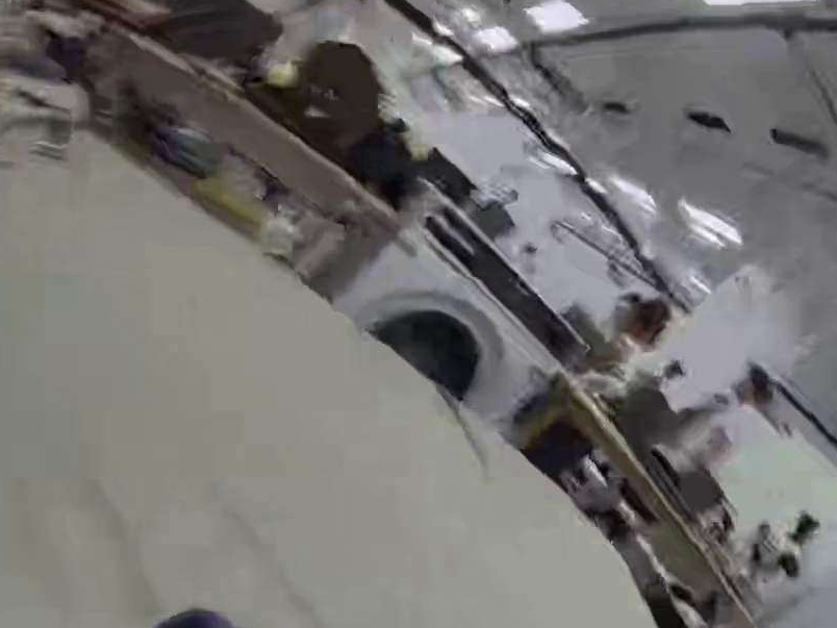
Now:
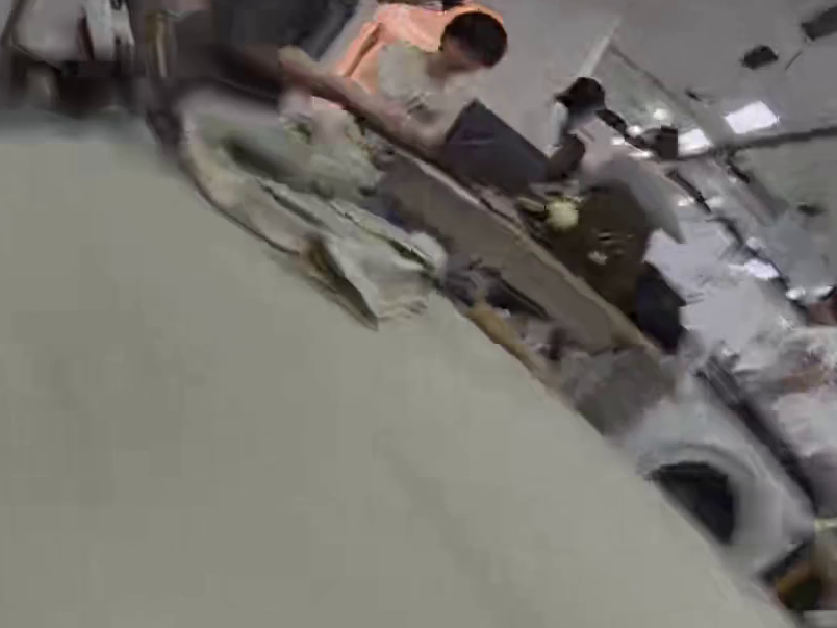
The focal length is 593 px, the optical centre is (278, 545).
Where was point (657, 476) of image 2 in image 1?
[386, 332]
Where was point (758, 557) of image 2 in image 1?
[499, 405]
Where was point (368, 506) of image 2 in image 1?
out of view
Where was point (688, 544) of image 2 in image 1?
[369, 370]
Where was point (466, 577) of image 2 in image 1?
out of view
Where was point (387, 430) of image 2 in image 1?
out of view
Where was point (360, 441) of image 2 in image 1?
out of view
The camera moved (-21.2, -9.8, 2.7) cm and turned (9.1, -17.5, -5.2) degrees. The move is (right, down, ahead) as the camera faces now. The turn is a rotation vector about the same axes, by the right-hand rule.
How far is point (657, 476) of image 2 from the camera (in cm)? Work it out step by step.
Same point in image 1: (386, 332)
Lens distortion: too large to triangulate
Estimated depth ≈ 132.6 cm
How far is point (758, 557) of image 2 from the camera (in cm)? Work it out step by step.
Same point in image 1: (499, 405)
Lens distortion: too large to triangulate
Estimated depth ≈ 128.6 cm
